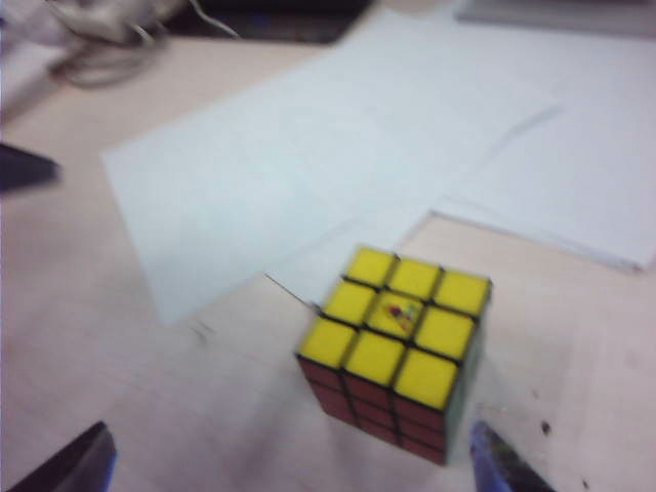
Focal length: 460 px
depth from camera for the spot at pixel [557, 223]
26.0 cm
Identify the one closer to the camera: the spot at pixel [286, 89] or the spot at pixel [585, 413].
the spot at pixel [585, 413]
How far into the scene is the spot at pixel [455, 379], counting from the camera?
15.6 cm
Camera-to-spot at pixel [276, 287] range?
26.8 cm
How far is the spot at pixel [308, 31] from me, looking through this camera?
48.7 cm
How long would a straight line from the spot at pixel [276, 287] to the spot at pixel [585, 413] be?
16.3 cm
